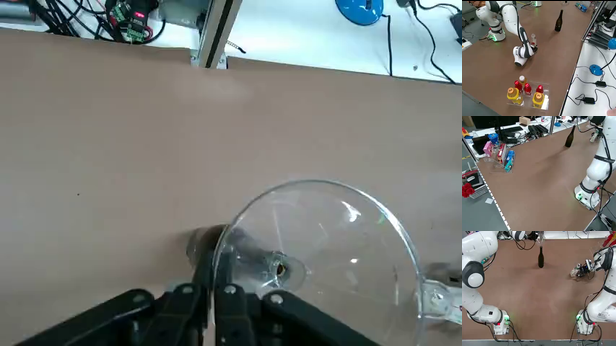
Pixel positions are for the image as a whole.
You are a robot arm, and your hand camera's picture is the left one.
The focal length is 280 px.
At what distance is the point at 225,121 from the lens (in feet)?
1.838

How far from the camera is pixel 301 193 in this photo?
0.585 ft

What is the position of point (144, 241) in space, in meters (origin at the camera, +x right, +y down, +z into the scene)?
(-0.151, 0.110, 0.481)

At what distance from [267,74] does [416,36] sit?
18.81 inches

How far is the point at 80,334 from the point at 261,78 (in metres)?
0.590

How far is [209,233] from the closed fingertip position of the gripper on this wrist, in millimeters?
234

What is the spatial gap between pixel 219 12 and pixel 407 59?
57.6cm

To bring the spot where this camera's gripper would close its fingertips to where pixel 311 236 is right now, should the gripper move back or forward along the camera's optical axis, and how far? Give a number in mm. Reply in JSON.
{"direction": "forward", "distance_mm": 23}

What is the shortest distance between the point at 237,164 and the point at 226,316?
46.8 centimetres

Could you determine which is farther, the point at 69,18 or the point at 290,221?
the point at 69,18

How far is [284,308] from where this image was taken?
0.098 m

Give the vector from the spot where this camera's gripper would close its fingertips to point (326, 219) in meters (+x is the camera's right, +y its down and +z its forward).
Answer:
(0.068, -0.024, 0.022)

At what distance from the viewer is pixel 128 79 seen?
527 mm

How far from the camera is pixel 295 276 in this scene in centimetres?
17.9

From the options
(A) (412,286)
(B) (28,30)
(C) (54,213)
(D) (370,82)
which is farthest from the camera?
(D) (370,82)

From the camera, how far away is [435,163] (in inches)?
26.93

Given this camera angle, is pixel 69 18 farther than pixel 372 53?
No

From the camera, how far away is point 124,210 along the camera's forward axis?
48.2 cm

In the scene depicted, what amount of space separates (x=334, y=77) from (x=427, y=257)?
1.519ft

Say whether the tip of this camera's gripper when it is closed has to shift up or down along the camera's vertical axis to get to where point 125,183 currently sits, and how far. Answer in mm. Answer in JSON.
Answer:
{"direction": "up", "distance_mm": 39}

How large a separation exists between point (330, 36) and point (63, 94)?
1.964 feet

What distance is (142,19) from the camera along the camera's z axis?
1.748 feet

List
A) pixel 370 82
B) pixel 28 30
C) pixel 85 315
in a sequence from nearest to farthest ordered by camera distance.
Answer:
1. pixel 85 315
2. pixel 28 30
3. pixel 370 82

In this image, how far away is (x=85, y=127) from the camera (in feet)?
1.612

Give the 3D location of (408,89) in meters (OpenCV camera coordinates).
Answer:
(0.452, -0.224, 0.710)

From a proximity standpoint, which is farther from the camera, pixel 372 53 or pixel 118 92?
pixel 372 53

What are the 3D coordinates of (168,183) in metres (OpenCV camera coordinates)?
(-0.117, 0.012, 0.509)
